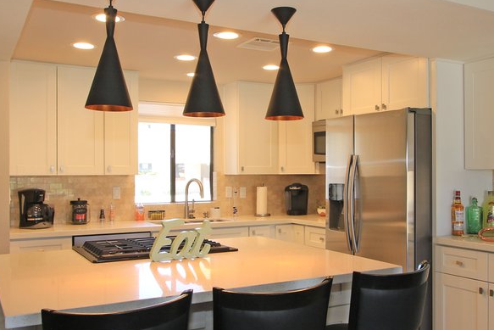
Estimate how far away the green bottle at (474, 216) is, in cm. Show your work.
Opposite edges: (474, 197), (474, 234)
True size ≈ 26.5 cm
Size in the image = 234 - 197 = 37 px
Focal length ≈ 540 px
Distance = focal length * true size / size in the image = 540 * 26.5 / 37 = 386.8 cm
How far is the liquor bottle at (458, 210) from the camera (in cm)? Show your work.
Opposite edges: (457, 190), (458, 236)
True size ≈ 32.3 cm
Size in the image = sqrt((458 - 457)^2 + (236 - 190)^2) = 46 px
Distance = focal length * true size / size in the image = 540 * 32.3 / 46 = 379.2 cm
